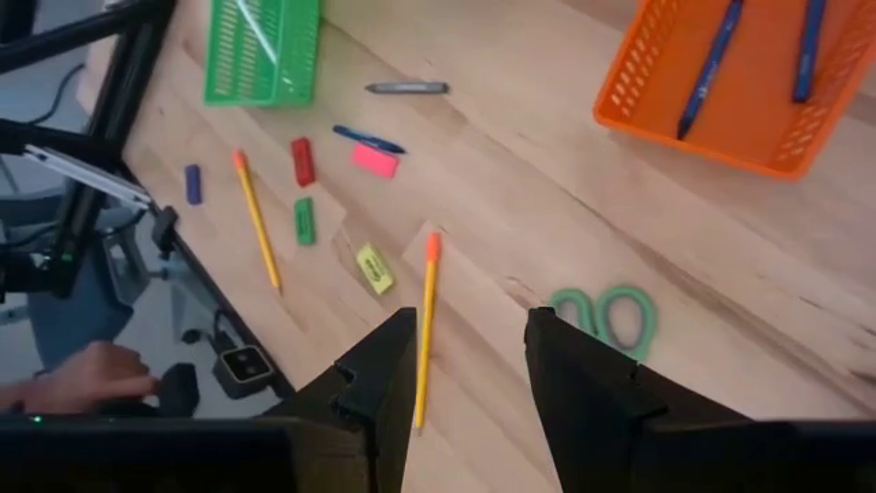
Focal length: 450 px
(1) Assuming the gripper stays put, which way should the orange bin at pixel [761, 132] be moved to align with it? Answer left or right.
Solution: Left.
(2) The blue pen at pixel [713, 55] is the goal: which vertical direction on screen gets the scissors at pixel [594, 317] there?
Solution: Up.
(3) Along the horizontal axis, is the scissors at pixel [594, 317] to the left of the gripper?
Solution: No.
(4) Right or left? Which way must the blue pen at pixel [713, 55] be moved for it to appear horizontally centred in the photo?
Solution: Left.
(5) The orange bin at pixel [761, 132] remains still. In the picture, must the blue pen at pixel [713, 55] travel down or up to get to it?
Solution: Down.
